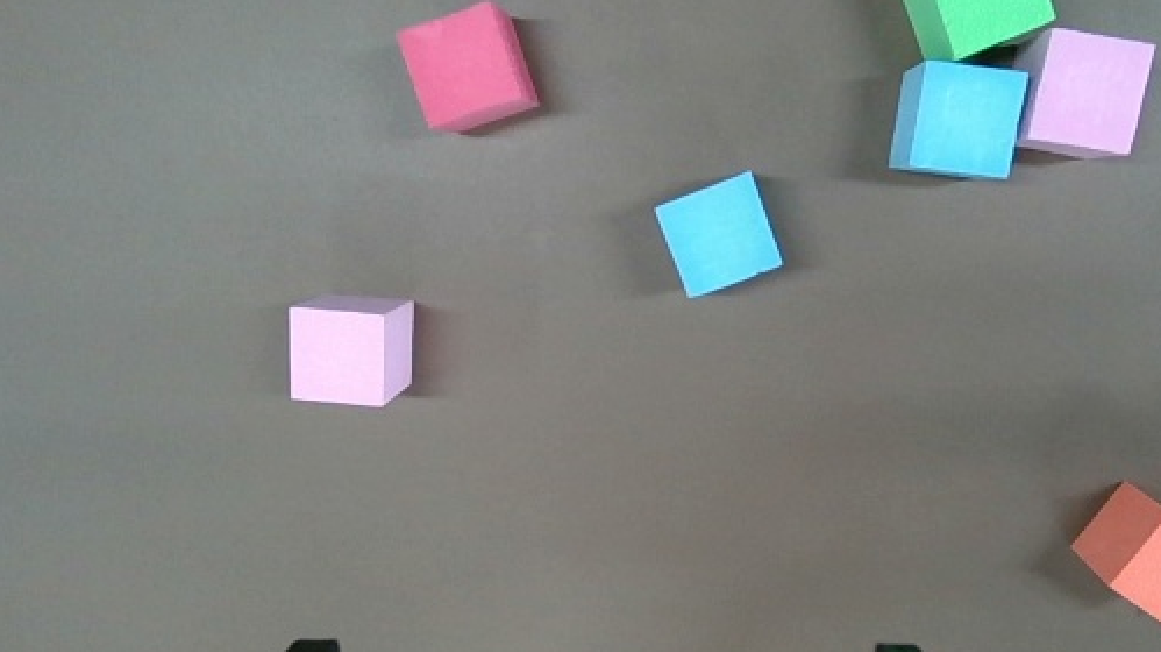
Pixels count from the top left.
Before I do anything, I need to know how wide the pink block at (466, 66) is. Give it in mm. roughly 65 millimetres
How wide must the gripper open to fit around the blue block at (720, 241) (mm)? roughly 60 millimetres
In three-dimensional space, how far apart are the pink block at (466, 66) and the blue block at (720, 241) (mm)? roughly 181 millimetres
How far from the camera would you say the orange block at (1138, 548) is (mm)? roughly 558 millimetres
